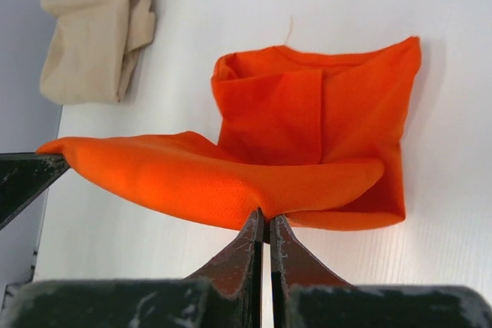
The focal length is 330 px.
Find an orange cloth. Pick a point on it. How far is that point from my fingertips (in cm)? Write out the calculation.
Where the fingertips would meet: pixel (268, 217), depth ≈ 14.9 cm
Orange cloth: pixel (154, 168), depth ≈ 17.8 cm
Ahead = object depth − fingertip depth = 17.8 − 14.9 = 2.9 cm
Right of the fingertips ≈ -6.4 cm
Down from the fingertips ≈ -2.3 cm
Total distance = √(ahead² + right² + down²) = √(2.9² + (-6.4)² + (-2.3)²) = 7.4 cm
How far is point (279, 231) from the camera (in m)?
0.11
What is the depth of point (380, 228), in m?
0.31
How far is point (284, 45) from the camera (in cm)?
39.0
